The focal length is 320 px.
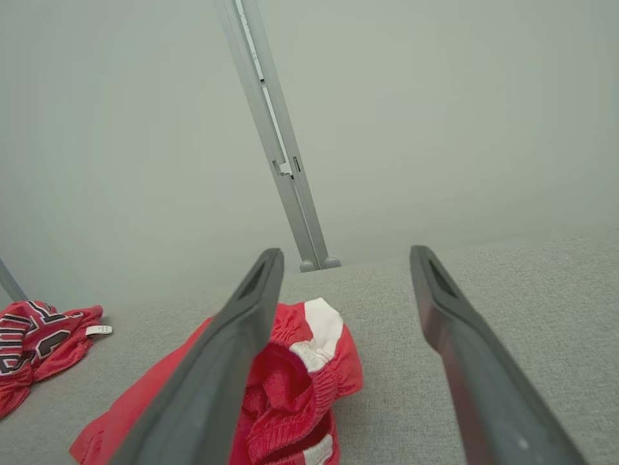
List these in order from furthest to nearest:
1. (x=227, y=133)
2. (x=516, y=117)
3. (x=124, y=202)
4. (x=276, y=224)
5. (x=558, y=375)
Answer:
(x=124, y=202) → (x=276, y=224) → (x=227, y=133) → (x=516, y=117) → (x=558, y=375)

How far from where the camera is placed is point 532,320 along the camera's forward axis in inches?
10.72

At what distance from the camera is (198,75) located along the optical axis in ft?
2.294

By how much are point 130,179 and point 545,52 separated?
37.48 inches

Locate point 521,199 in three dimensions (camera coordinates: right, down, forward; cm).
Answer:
(45.5, -7.1, 64.6)

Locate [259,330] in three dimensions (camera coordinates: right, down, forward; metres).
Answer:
(-0.013, 0.027, 0.087)

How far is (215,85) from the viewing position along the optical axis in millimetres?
700

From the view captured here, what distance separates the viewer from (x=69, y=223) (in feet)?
3.079

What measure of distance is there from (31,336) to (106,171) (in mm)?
531

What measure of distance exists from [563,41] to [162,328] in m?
0.819

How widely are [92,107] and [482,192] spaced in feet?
3.013

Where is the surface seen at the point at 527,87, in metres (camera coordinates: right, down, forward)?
(0.415, -0.276, 0.567)

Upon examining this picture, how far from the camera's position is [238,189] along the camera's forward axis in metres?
0.786

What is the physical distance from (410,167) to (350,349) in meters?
0.536

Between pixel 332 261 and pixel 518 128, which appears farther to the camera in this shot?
pixel 332 261

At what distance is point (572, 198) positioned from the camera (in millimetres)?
621

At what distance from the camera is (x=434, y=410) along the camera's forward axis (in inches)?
8.92

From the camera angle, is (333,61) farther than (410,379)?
Yes

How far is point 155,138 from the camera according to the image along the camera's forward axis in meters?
0.779

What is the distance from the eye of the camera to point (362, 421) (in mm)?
237

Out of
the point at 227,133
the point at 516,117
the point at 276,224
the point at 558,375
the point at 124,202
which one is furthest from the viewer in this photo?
the point at 124,202

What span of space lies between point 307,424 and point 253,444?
43 mm

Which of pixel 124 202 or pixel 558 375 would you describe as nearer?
pixel 558 375
